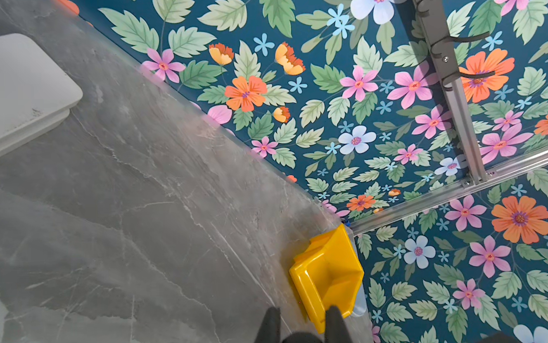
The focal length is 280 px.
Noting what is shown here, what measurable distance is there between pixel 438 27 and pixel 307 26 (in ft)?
0.64

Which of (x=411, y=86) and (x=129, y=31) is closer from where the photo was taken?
(x=129, y=31)

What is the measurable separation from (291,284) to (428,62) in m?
0.46

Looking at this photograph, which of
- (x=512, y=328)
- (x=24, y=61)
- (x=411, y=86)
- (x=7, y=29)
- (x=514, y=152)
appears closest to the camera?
(x=24, y=61)

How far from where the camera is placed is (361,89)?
20.21 inches

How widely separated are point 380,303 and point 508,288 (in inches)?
12.58

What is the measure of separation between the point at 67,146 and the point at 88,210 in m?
0.07

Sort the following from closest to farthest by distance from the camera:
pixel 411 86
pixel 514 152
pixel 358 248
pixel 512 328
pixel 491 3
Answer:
pixel 491 3
pixel 411 86
pixel 512 328
pixel 514 152
pixel 358 248

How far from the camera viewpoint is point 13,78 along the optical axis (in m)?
0.25

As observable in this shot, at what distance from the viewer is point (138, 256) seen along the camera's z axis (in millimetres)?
331

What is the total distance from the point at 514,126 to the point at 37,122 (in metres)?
0.82

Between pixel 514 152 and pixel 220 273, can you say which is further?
pixel 514 152

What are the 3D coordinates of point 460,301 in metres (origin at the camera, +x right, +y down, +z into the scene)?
(0.471, 0.307, 0.651)

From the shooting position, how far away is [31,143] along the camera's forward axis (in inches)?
11.72

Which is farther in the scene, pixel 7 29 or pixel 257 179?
pixel 257 179

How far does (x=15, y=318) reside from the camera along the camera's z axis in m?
0.24

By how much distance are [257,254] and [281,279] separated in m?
0.07

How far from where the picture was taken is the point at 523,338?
0.55 meters

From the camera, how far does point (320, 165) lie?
2.218 ft

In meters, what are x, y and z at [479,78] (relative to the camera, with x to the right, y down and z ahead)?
(0.367, -0.155, 0.448)

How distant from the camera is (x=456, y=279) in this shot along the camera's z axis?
67.4cm

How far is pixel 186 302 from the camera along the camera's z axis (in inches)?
13.91

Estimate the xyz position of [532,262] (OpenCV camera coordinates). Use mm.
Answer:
(605, 199, 583)
